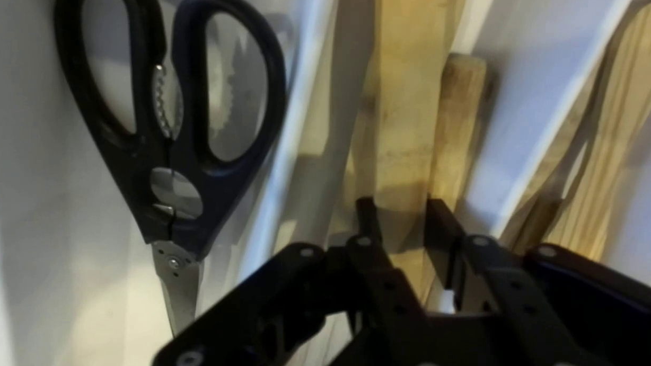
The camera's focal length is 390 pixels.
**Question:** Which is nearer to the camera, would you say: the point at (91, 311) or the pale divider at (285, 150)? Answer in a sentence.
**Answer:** Of the point at (91, 311) and the pale divider at (285, 150), nearest the camera position is the pale divider at (285, 150).

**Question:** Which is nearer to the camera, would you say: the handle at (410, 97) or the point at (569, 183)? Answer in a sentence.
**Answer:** Of the handle at (410, 97) and the point at (569, 183), nearest the camera position is the handle at (410, 97).

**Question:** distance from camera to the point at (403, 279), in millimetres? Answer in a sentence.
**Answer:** In camera coordinates, the point at (403, 279) has a depth of 100 millimetres.

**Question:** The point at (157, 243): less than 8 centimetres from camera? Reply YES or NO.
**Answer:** NO

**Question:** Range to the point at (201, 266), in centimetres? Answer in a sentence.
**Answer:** The point at (201, 266) has a depth from the camera of 18.2 centimetres.

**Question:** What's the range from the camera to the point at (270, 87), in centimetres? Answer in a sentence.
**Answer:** From the viewpoint of this photo, the point at (270, 87) is 12.6 centimetres away.

